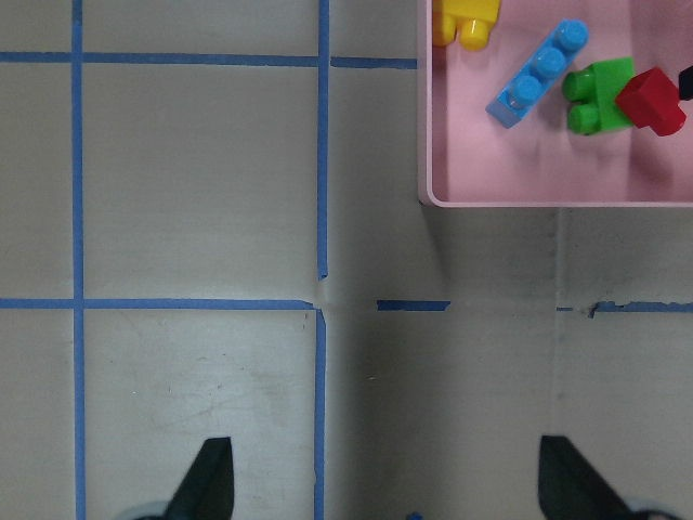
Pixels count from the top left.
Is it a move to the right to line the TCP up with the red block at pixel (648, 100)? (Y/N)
Y
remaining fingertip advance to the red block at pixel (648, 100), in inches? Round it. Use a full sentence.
The approach-axis offset between the TCP and the red block at pixel (648, 100) is 12 inches.
